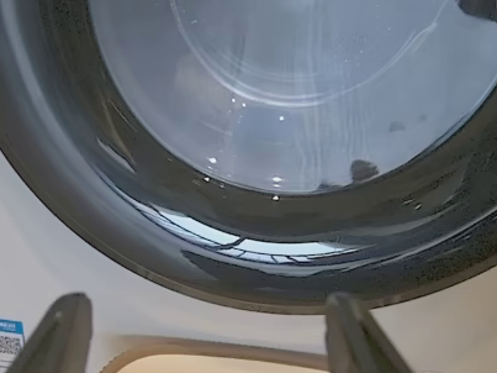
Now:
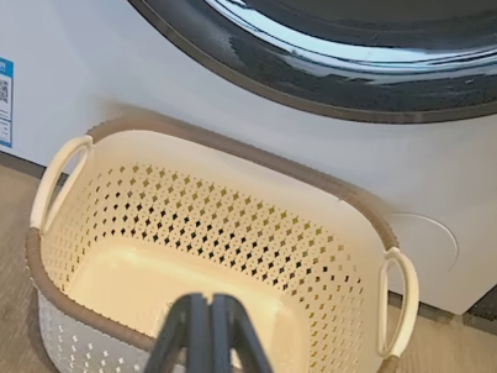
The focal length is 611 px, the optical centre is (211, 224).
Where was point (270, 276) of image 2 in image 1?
out of view
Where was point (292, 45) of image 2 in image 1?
[265, 259]
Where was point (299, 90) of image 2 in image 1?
[283, 293]
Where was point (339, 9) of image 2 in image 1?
[295, 224]
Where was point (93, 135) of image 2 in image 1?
out of view
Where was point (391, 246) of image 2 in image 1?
out of view
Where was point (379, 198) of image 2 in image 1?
hidden
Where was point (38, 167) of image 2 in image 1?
out of view
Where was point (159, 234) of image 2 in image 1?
out of view
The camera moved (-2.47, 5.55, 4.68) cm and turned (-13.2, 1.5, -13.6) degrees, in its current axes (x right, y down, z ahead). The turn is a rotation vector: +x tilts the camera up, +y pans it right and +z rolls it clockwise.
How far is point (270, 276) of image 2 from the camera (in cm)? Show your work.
In image 1: out of view, so can't triangulate
Depth by eye ≈ 63.2 cm
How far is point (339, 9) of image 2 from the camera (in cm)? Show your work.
In image 1: (295, 224)
Lens distortion: small
Corrected for the turn = (295, 224) rotated by (13.2, -1.5, 13.6) degrees = (295, 101)
Shift in y = 101 − 9 = 92 px
Pixels from centre = 101 − 224 = -123 px
Depth = (focal length × move down − pixels from centre × move ahead) / shift = (611 × 5.55 − (-123) × 4.68) / 92 = (3391.05 − (-575.64)) / 92 = 3966.69 / 92 = 43.1 cm
